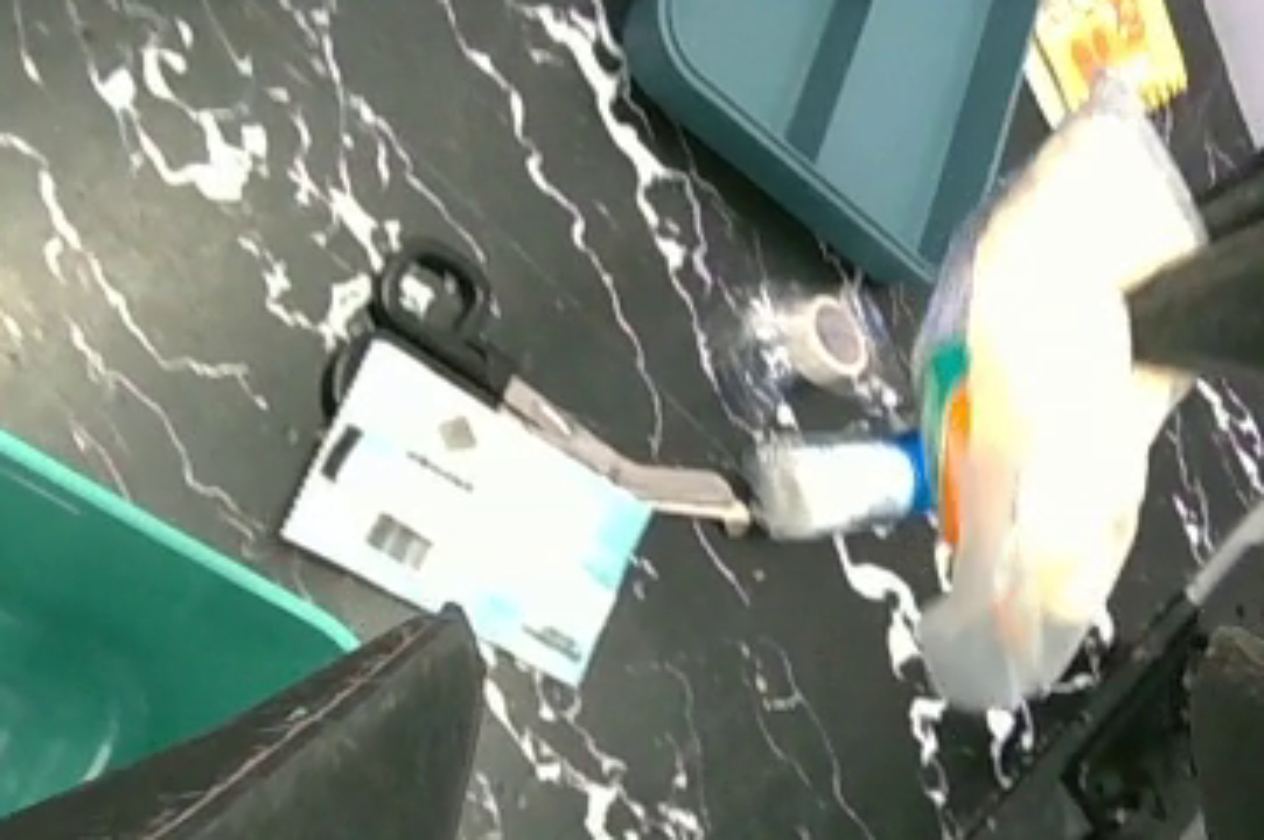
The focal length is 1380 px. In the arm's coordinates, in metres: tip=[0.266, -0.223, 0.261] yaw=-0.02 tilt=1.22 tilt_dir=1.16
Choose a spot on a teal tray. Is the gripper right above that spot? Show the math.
Teal tray: at (835, 12)
Where the gripper would land: (166, 674)
Error right in the picture ≈ 0.228 m
Error up in the picture ≈ 0.252 m
Picture right, in the arm's axes = (cos(yaw), sin(yaw)) = (cos(-0.02), sin(-0.02)) = (1.000, -0.020)
Picture up, in the arm's axes = (-sin(yaw), cos(yaw)) = (0.020, 1.000)
Move = error right × picture right + error up × picture up = 0.228 × (1.000, -0.020) + 0.252 × (0.020, 1.000) = (0.233, 0.247) m
New position = tip + move = (0.266, -0.223) + (0.233, 0.247) = (0.499, 0.024) m
Length of the move = √(0.233² + 0.247²) = 0.340 m
Lined up (within 0.02 m)? 0.340 ≥ 0.02, so no
